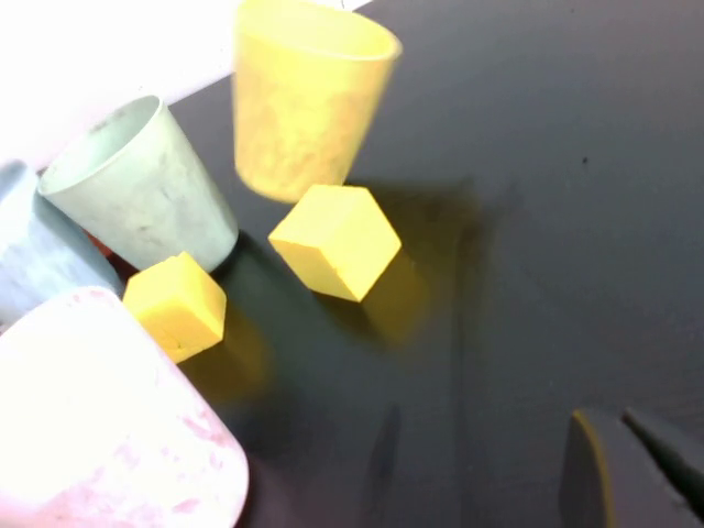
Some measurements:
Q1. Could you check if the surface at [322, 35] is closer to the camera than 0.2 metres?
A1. no

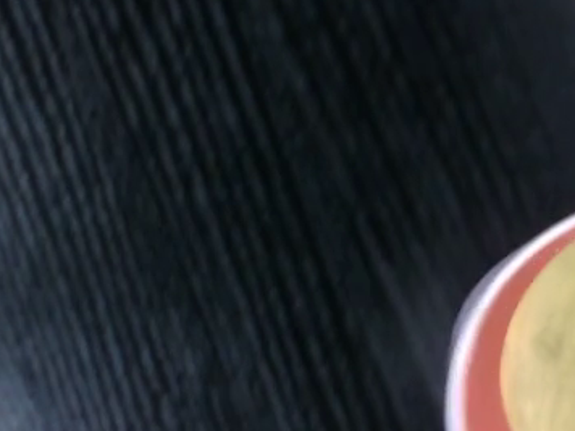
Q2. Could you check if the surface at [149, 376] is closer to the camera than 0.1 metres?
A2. no

